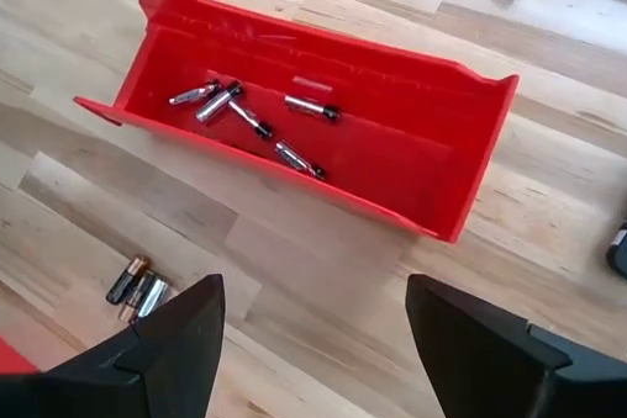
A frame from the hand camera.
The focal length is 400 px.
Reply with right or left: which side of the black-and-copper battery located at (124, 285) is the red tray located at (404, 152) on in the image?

right

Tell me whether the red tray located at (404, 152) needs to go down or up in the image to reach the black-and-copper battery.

down

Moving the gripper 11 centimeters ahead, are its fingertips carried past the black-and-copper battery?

no

